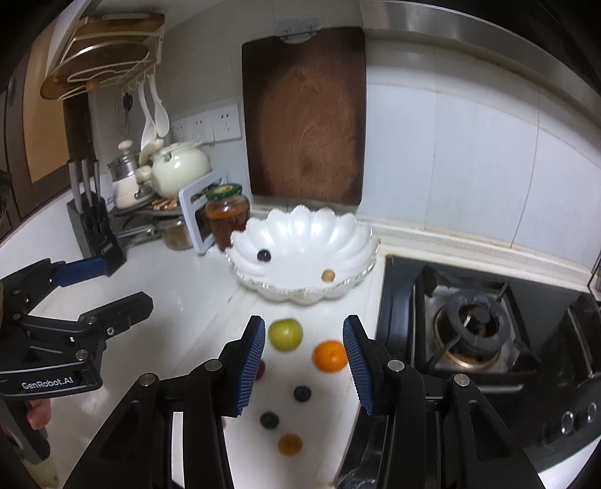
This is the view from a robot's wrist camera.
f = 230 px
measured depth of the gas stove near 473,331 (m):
0.254
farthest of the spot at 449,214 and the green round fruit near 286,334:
spot at 449,214
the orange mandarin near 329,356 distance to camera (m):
0.267
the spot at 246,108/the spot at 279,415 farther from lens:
spot at 246,108
